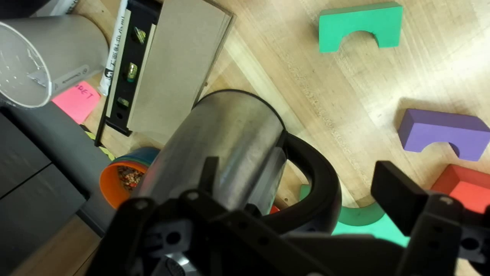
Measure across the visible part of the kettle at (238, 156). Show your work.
Physical size ≈ 19.0 cm
Edge pixels: (169, 139), (338, 181)
Size in the image = √((338 − 169)² + (181 − 139)²) = 174 px
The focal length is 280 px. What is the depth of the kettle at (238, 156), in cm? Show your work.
Depth = focal length × physical size ÷ size in the image = 280 × 19.0 ÷ 174 = 30.6 cm
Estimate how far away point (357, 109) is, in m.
0.355
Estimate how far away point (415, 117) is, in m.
0.318
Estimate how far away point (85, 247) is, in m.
2.393
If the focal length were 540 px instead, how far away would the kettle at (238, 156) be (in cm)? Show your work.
Depth = focal length × physical size ÷ size in the image = 540 × 19.0 ÷ 174 = 59.0 cm
